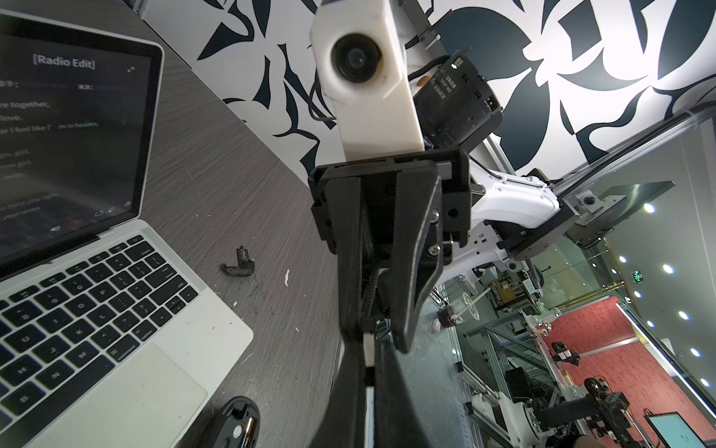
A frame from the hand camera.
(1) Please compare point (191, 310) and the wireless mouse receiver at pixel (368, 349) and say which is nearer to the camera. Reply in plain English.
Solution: In the depth comparison of point (191, 310) and the wireless mouse receiver at pixel (368, 349), the closer one is the wireless mouse receiver at pixel (368, 349).
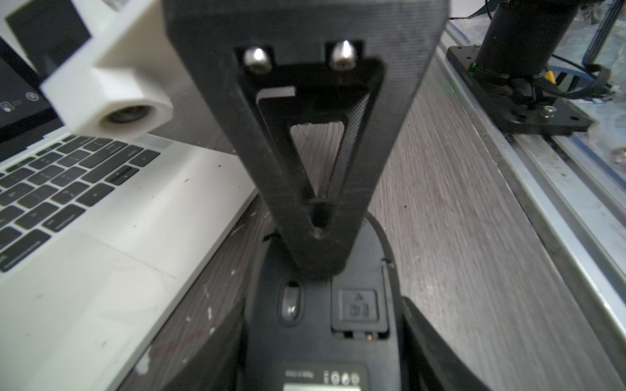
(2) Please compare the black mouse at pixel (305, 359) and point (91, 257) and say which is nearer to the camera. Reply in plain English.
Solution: In the depth comparison of the black mouse at pixel (305, 359) and point (91, 257), the closer one is the black mouse at pixel (305, 359).
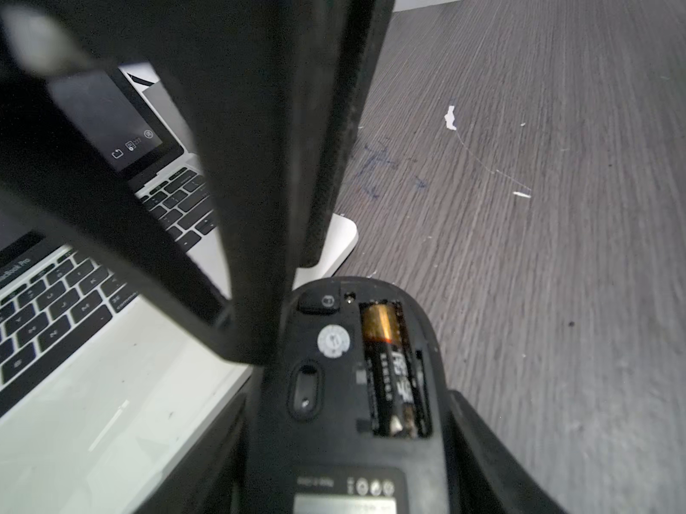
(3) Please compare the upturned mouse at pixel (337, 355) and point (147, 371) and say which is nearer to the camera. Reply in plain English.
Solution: In the depth comparison of the upturned mouse at pixel (337, 355) and point (147, 371), the closer one is the upturned mouse at pixel (337, 355).
